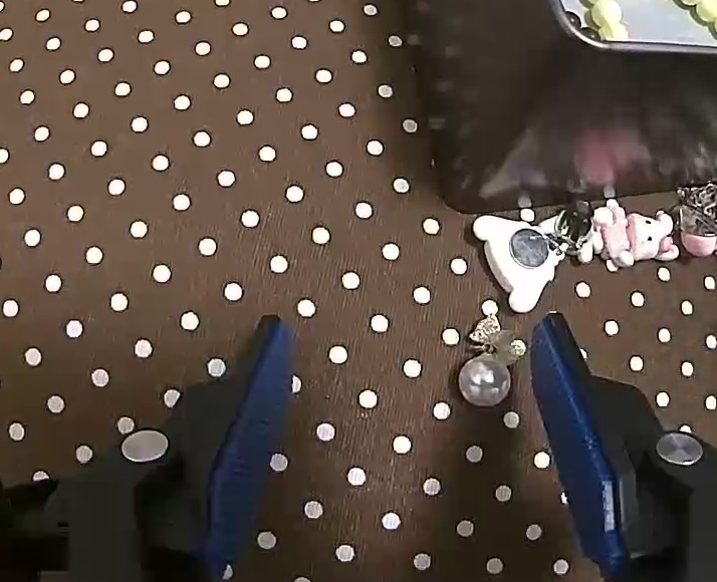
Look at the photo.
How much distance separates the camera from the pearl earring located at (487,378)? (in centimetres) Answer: 14.2
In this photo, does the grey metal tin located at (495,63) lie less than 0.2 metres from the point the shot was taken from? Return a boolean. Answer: true
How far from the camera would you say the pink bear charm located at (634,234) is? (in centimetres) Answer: 15.3
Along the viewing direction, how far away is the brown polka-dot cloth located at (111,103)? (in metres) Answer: 0.145
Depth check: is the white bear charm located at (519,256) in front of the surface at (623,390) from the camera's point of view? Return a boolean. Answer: false
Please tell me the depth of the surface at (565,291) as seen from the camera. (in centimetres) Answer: 15.2
